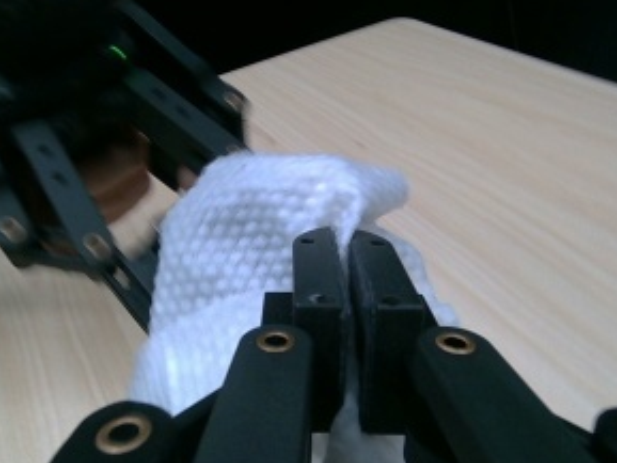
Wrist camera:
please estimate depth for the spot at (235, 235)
Somewhere near 9.6 centimetres.
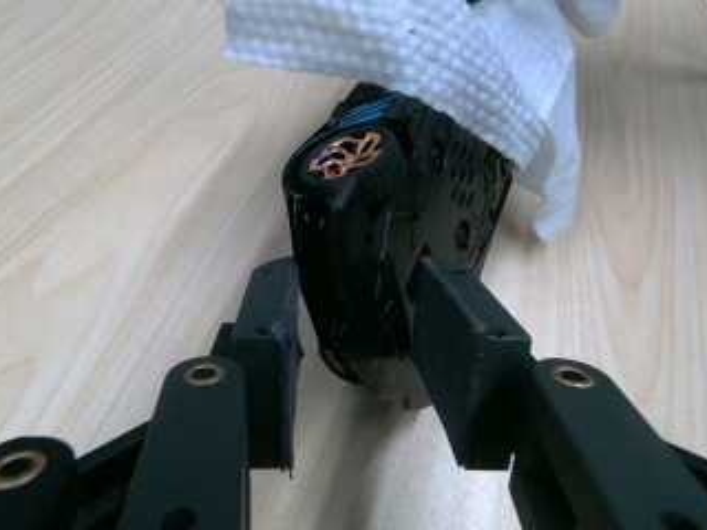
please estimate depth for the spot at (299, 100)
Somewhere near 21.8 centimetres.
